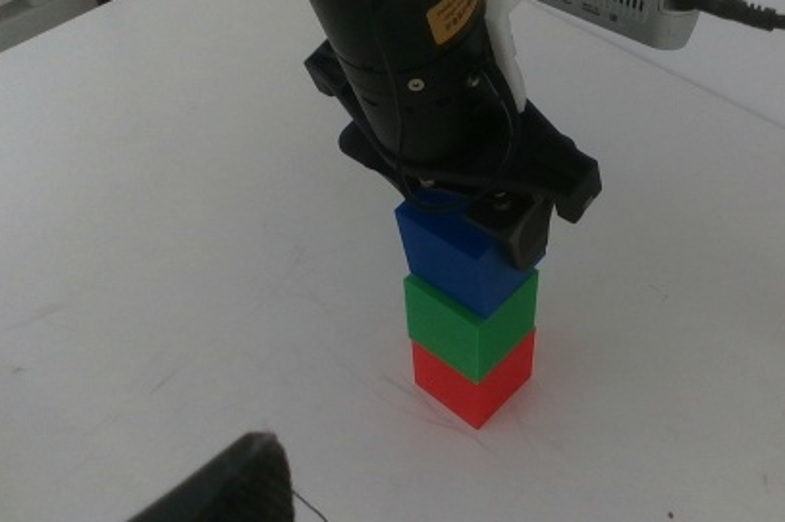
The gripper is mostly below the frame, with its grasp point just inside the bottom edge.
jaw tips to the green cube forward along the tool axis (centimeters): 30
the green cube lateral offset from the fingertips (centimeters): 3 to the left
